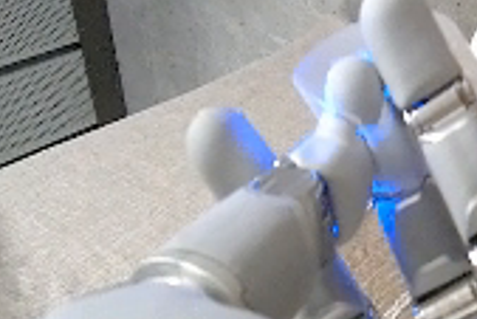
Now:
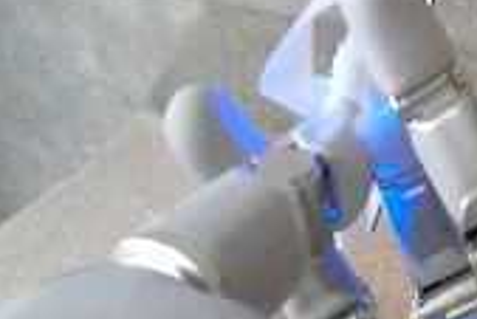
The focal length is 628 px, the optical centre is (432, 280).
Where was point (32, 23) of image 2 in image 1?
out of view
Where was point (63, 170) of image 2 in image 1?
[251, 53]
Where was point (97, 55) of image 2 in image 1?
out of view
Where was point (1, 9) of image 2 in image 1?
out of view
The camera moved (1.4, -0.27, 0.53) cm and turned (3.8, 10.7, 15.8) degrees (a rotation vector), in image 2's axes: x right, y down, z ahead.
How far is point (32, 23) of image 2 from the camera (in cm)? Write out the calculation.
Same point in image 1: out of view, so can't triangulate
Depth ~ 99.6 cm
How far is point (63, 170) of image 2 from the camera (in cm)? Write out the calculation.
Same point in image 1: (251, 53)
Lens distortion: small, but non-square pixels can throw off triangulation
Depth ~ 114.7 cm
